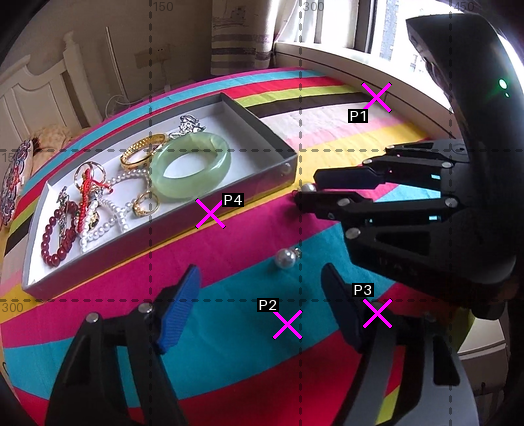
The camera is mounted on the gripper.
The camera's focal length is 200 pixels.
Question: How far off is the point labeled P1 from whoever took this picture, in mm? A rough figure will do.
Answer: 319 mm.

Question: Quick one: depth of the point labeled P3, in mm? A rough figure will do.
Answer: 63 mm.

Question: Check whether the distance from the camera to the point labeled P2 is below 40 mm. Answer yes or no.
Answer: No.

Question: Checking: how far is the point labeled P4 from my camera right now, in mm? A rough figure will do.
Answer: 144 mm.

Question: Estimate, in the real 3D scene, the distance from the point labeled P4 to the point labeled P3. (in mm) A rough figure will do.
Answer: 123 mm.

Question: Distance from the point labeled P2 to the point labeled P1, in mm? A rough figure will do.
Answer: 441 mm.

